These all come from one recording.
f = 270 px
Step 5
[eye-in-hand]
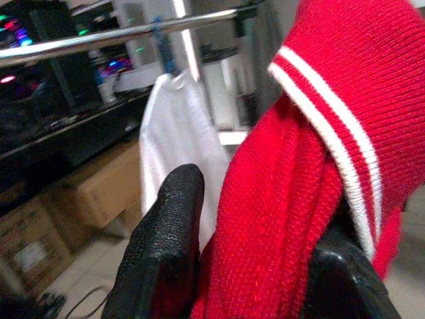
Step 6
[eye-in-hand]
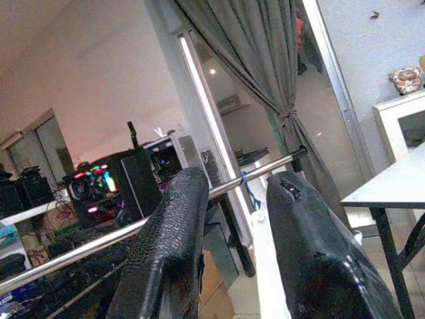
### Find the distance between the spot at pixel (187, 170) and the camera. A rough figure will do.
97 mm

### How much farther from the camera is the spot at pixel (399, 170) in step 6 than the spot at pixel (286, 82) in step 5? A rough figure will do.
811 mm

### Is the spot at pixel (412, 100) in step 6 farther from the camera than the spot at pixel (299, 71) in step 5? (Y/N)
Y

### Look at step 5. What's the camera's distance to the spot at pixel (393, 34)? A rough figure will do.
65 mm

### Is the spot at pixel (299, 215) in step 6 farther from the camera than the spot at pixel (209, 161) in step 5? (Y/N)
N

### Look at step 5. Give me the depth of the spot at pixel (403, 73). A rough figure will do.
64 mm

